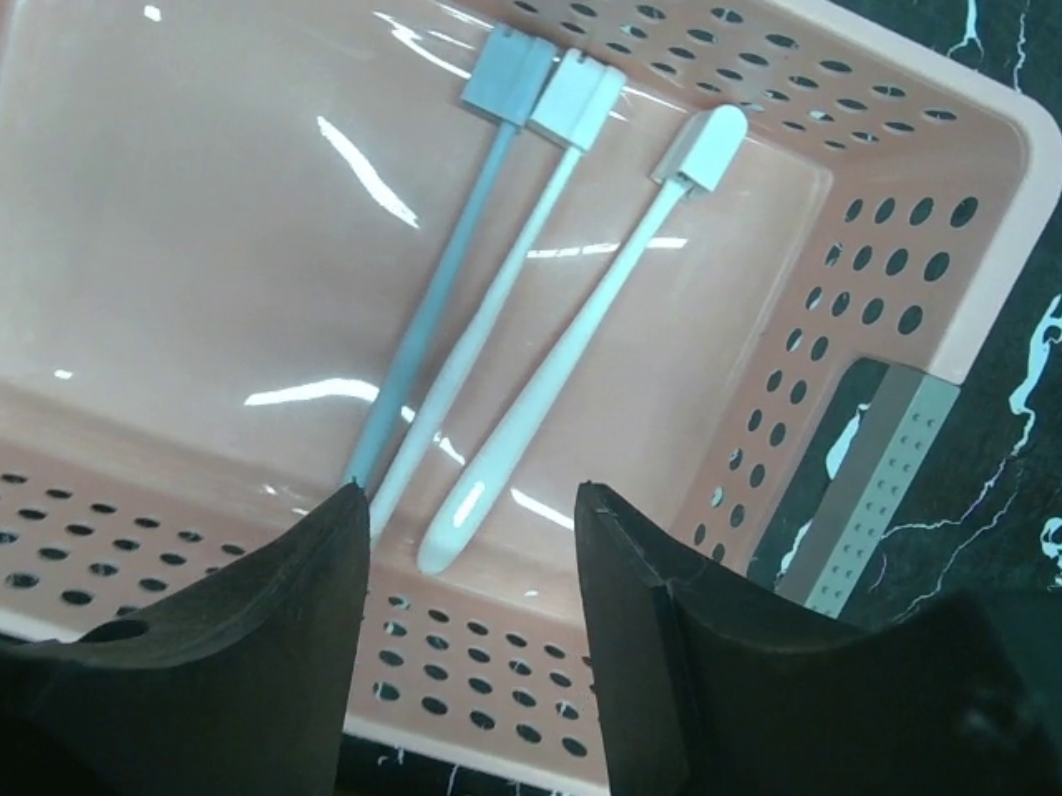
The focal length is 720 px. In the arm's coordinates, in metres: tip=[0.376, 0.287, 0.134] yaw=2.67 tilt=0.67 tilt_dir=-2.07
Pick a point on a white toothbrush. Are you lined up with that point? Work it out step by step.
White toothbrush: at (702, 150)
Going straight down, the gripper lands at: (449, 395)
Error right in the image ≈ 0.079 m
Error up in the image ≈ 0.078 m
Image right, in the arm's axes = (cos(yaw), sin(yaw)) = (cos(2.67), sin(2.67)) = (-0.891, 0.454)
Image up, in the arm's axes = (-sin(yaw), cos(yaw)) = (-0.454, -0.891)
Move = error right × image right + error up × image up = 0.079 × (-0.891, 0.454) + 0.078 × (-0.454, -0.891) = (-0.106, -0.034) m
Goal = tip + move = (0.376, 0.287) + (-0.106, -0.034) = (0.270, 0.253) m
Distance to move = √((-0.106)² + (-0.034)²) = 0.111 m
Lined up (within 0.02 m)? 0.111 ≥ 0.02, so no
